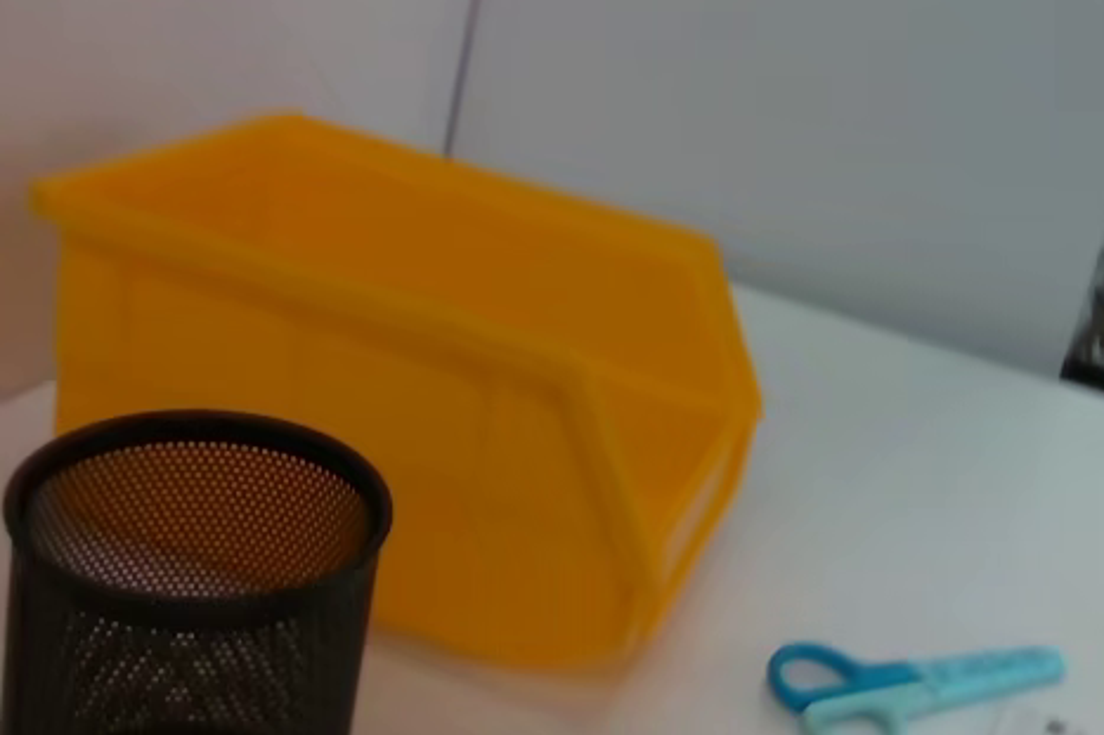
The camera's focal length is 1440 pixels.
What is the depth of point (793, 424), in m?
0.674
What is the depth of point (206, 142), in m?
0.507
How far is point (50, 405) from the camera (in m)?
0.544
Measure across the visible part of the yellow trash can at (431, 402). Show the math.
Real size ≈ 23.8 cm
Endpoints: (56, 292), (737, 492)
Size in the image = √((737 − 56)² + (492 − 292)²) = 710 px
